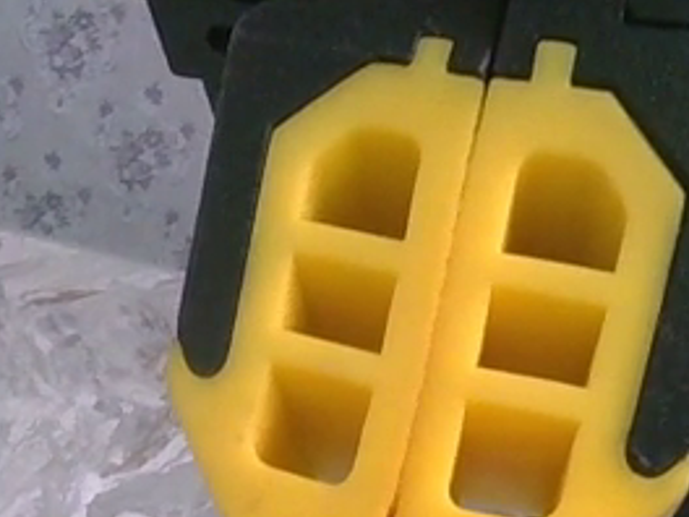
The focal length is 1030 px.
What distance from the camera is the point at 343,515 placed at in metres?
0.095

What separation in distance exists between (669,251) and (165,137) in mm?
628

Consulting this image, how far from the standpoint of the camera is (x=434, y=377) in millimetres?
96

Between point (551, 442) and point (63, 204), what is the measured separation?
2.177 ft

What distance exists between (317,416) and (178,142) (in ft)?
2.017

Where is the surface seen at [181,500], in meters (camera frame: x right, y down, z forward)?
(-0.079, 0.116, 0.482)

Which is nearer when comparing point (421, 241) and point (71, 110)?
point (421, 241)

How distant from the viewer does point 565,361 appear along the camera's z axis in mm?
100

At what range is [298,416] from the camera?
0.103 m

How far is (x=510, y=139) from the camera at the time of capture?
0.099 m

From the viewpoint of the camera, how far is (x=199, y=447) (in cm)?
9.8

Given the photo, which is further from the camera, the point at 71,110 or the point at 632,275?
the point at 71,110

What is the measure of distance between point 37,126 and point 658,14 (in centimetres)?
64.2

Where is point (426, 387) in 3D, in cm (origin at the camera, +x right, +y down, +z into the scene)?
(0.8, 1.2, 9.6)

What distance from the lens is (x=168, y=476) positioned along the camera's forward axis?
1.621 ft

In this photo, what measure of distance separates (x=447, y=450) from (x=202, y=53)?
0.070 m

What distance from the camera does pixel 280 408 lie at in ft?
0.334

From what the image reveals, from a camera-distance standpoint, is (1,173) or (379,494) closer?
(379,494)

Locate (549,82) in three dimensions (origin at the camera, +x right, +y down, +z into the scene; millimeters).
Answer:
(19, -16, 99)

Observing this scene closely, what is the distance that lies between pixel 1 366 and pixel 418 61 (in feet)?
1.529

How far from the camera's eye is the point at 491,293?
9.7 cm
